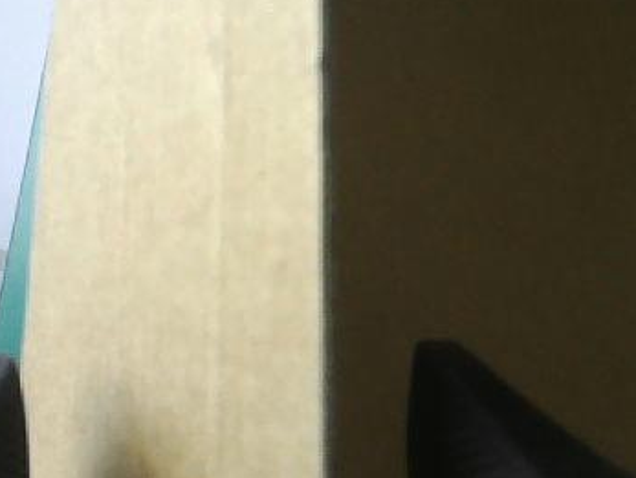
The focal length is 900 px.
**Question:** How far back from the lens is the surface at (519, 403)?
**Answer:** 0.102 m

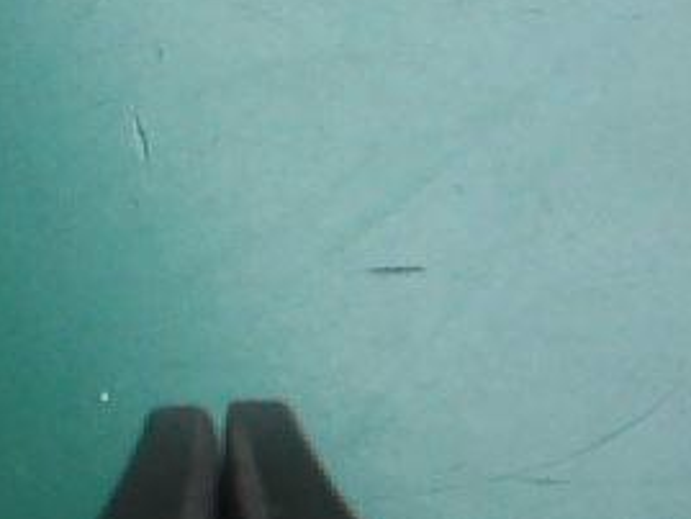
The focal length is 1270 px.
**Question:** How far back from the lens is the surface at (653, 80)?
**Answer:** 0.227 m

